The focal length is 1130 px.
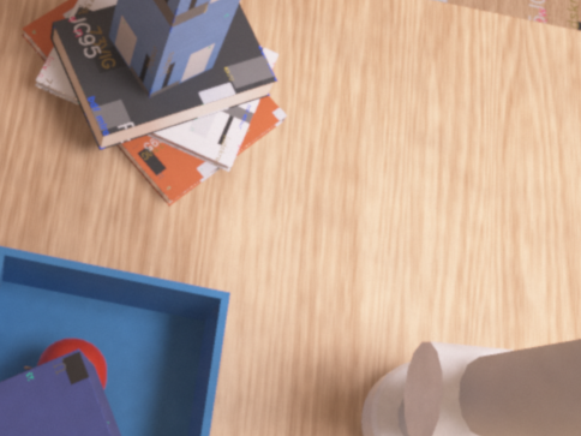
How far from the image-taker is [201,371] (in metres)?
0.986

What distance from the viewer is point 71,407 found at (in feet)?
2.748

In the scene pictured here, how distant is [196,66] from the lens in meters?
1.031

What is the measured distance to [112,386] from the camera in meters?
0.981

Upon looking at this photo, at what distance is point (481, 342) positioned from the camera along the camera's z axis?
1094 millimetres

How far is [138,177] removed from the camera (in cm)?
106.1

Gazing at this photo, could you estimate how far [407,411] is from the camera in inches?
37.25

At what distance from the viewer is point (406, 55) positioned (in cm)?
118.9
